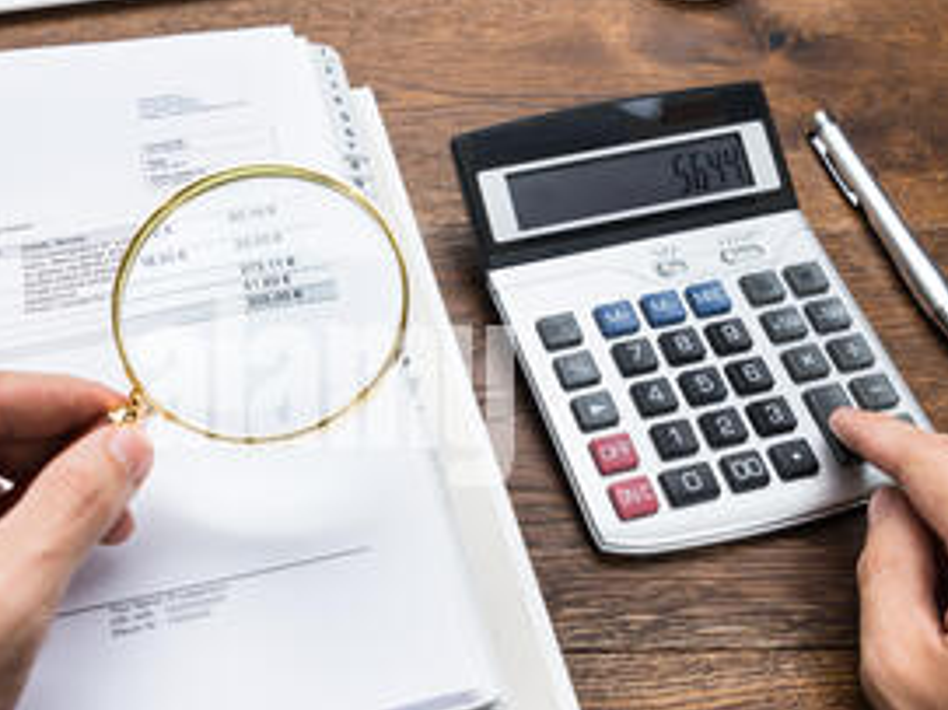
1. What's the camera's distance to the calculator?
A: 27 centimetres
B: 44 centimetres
B
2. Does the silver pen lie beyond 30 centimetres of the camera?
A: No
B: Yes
B
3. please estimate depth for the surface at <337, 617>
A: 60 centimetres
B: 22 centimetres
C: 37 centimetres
C
